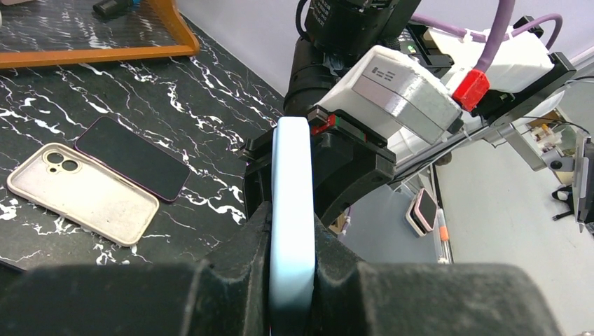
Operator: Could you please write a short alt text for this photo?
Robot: A gripper holds a slim, pale blue object near a dark tabletop, with robot arm parts in view.
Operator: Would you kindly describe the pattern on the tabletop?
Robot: It has a marble-like pattern of white veins on a dark background.
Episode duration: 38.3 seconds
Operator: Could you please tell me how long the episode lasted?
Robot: The episode lasted 38.3 seconds.
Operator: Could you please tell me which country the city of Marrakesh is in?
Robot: Marrakesh is in Morocco.
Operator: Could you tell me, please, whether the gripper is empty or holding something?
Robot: The gripper is holding something.
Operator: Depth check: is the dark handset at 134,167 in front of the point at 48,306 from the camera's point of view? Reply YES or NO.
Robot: NO
